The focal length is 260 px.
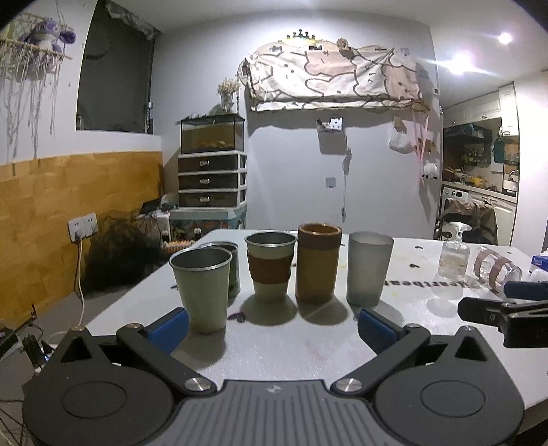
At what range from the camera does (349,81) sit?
109.3 cm

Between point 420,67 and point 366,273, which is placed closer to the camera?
point 366,273

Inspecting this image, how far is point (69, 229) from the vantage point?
77.2cm

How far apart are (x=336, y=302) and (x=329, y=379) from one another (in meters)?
0.18

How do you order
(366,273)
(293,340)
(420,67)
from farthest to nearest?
(420,67) > (366,273) > (293,340)

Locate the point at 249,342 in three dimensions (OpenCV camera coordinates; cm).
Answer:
(-3.2, 12.0, 32.0)

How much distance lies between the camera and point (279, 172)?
53.38 inches

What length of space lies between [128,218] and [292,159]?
91.9 cm

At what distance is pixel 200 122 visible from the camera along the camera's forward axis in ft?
3.83

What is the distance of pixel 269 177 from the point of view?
4.508ft

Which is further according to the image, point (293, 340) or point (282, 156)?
point (282, 156)

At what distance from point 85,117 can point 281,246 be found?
1.14 m

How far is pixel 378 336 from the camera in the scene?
0.11 metres

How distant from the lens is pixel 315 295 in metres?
0.41

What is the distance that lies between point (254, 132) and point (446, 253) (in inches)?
45.60

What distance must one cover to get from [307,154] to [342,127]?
0.815 ft

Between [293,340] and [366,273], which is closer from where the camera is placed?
[293,340]

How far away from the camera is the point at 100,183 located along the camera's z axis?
3.074ft

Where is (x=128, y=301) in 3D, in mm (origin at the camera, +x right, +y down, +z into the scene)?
(-261, 92, 403)

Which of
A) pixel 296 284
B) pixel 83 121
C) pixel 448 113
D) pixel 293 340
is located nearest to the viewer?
pixel 293 340

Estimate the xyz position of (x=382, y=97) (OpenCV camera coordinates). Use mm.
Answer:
(578, -809, 1088)

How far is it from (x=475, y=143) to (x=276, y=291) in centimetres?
361.4

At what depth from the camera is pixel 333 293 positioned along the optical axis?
43.2cm
